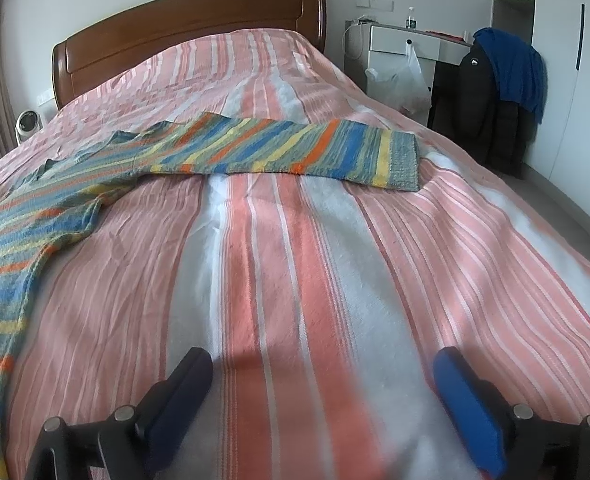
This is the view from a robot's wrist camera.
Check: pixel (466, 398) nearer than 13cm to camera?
Yes.
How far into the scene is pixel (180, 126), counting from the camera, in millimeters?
348mm from the camera.
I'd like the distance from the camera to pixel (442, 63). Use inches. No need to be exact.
About 49in.
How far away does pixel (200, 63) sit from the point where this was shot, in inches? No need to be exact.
Somewhere near 44in.
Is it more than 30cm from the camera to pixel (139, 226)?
No.
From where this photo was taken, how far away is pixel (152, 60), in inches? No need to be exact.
Maybe 47in.
